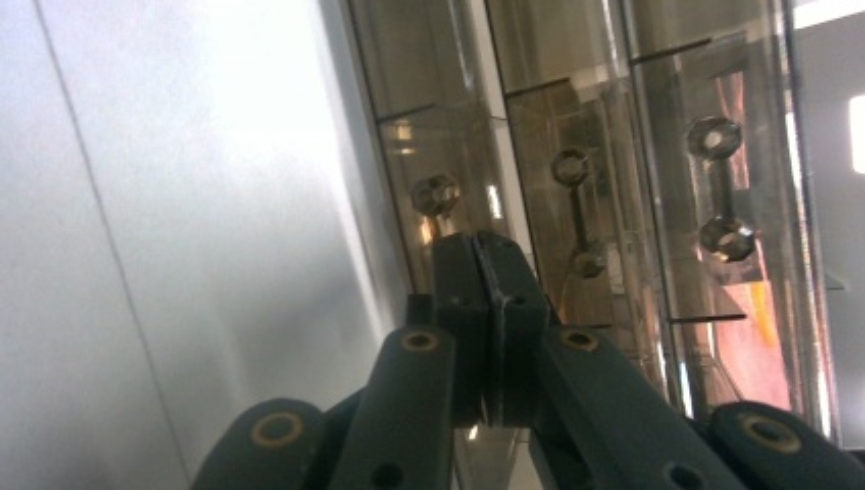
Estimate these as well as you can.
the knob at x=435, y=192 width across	1 centimetre.
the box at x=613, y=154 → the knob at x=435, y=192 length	5 centimetres.
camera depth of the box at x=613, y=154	12 centimetres.
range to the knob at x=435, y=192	10 centimetres.
